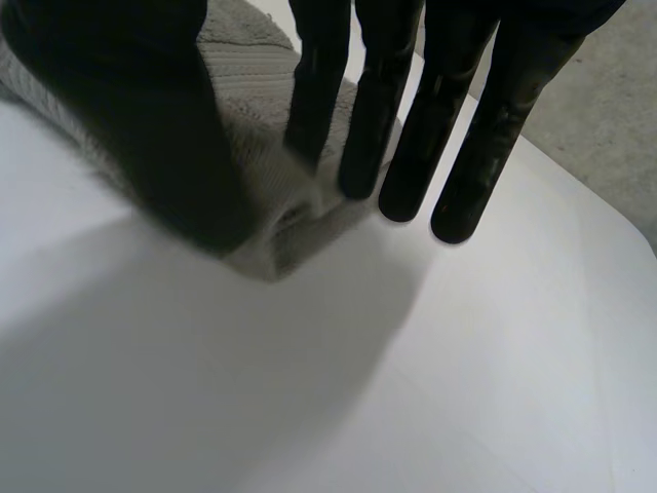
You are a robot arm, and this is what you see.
Is the surface at <474, 332> less than 4 inches away from where the picture was taken? Return a boolean. false
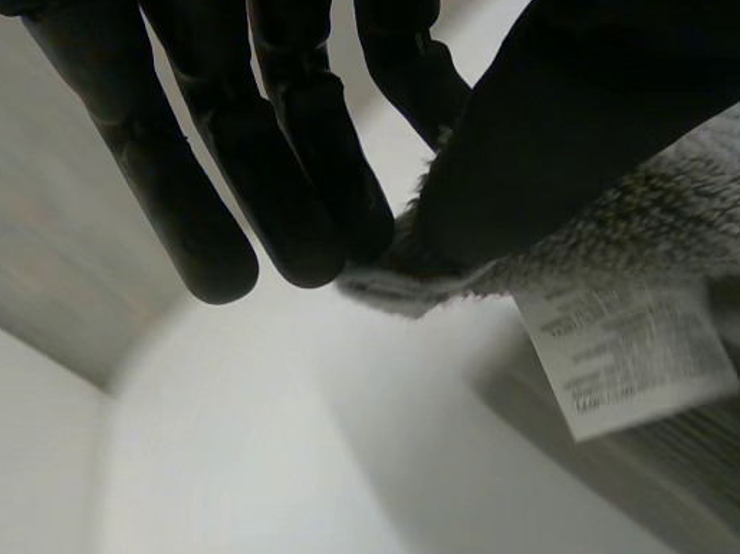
Is the surface at <33, 256> less than 27 inches away from where the picture was taken? Return a boolean. true
